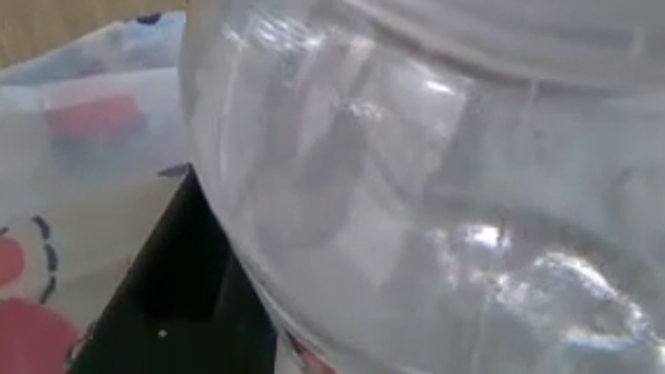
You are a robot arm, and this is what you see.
how far away is pixel (8, 87) from the camera in this shot
(in centimeters) Answer: 22 cm
Estimate the distance between the camera and pixel (152, 156). (in centimeters) Answer: 25 cm
Pixel (91, 156) from pixel (10, 298), distance? (in centimeters) Answer: 6 cm
